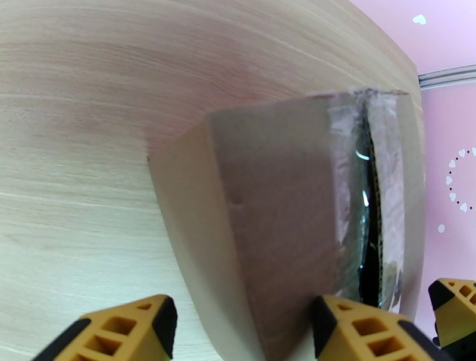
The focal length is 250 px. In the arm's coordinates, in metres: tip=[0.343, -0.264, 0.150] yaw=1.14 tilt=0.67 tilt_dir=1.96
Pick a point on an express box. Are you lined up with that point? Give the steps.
Express box: pixel (285, 201)
Spot straight below the gripper: (248, 307)
Error right in the image ~ 0.002 m
Error up in the image ~ 0.044 m
Image right, in the arm's axes = (cos(yaw), sin(yaw)) = (cos(1.14), sin(1.14)) = (0.418, 0.909)
Image up, in the arm's axes = (-sin(yaw), cos(yaw)) = (-0.909, 0.418)
Move = error right * image right + error up * image up = 0.002 * (0.418, 0.909) + 0.044 * (-0.909, 0.418) = (-0.039, 0.020) m
New position = tip + move = (0.343, -0.264) + (-0.039, 0.020) = (0.304, -0.244) m
Length of the move = sqrt((-0.039)**2 + 0.020**2) = 0.044 m
Lined up (within 0.02 m)? 0.044 >= 0.02, so no
